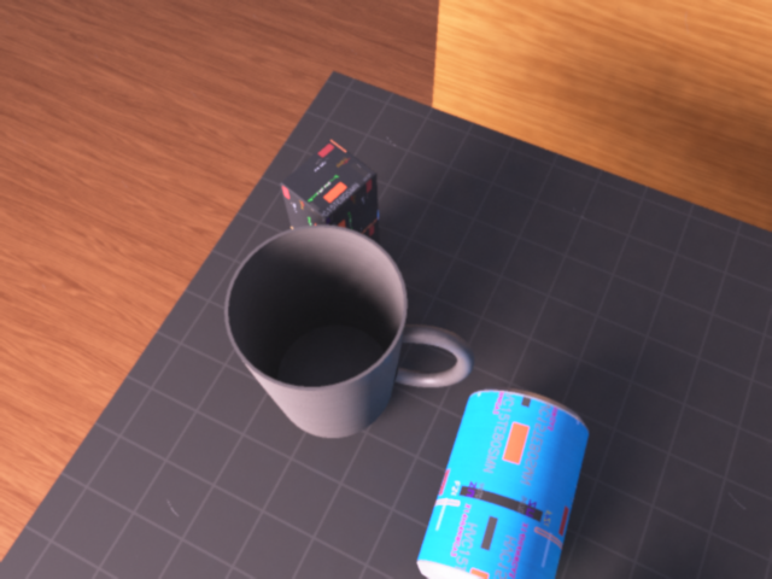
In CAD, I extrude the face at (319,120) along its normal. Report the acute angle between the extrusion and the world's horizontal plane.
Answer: 90°
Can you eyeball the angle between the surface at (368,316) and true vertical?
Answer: 4°
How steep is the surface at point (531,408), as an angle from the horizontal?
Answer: 4°
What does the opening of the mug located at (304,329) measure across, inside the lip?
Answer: 9.2 cm
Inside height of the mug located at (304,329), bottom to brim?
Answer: 12.0 cm
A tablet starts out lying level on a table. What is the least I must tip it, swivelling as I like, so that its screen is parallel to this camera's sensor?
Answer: 26°
